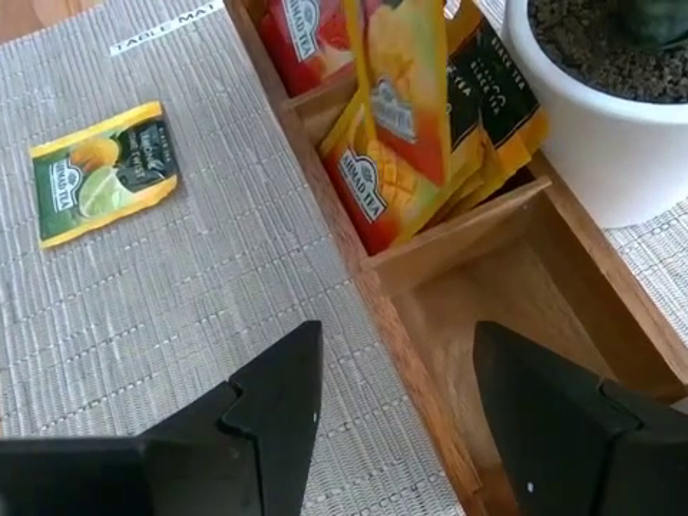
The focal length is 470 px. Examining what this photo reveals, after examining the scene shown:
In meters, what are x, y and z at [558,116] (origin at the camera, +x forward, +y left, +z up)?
(0.145, -0.069, 0.045)

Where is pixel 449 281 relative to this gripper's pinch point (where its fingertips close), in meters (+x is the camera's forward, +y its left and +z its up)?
(0.081, -0.028, 0.009)

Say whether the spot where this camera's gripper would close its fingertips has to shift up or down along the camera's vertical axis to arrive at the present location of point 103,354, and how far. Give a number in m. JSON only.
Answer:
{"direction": "down", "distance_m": 0.025}

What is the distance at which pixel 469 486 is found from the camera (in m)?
0.126

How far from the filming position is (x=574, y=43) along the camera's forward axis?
149mm

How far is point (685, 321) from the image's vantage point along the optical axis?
17.4 cm

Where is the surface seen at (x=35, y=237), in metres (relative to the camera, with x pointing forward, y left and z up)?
(0.245, 0.159, 0.011)

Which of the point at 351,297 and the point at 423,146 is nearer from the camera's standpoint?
the point at 423,146

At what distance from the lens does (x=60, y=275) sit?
0.233m

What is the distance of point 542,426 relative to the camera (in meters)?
0.073

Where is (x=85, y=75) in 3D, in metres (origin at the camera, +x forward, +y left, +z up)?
(0.285, 0.156, 0.111)

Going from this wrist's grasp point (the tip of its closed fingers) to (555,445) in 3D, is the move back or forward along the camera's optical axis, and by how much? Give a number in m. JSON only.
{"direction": "back", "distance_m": 0.039}

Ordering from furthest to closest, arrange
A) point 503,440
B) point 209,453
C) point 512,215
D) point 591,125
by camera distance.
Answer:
point 512,215, point 591,125, point 503,440, point 209,453

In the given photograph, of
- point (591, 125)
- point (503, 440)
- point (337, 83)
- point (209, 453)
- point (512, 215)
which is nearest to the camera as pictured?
point (209, 453)

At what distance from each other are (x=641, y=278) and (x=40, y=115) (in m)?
0.327

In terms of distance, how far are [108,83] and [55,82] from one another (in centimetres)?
3.7

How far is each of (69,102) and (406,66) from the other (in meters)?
0.226

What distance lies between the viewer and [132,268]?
0.227 meters

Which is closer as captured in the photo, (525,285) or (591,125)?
(591,125)

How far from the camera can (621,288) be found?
0.137 meters

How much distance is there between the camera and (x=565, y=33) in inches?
5.94

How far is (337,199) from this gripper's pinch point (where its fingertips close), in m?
0.072

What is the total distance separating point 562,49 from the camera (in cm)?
15.0

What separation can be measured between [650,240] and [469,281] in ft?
0.257

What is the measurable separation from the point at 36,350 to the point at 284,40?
0.596 feet

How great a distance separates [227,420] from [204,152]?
0.682 ft

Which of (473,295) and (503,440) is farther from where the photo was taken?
(473,295)
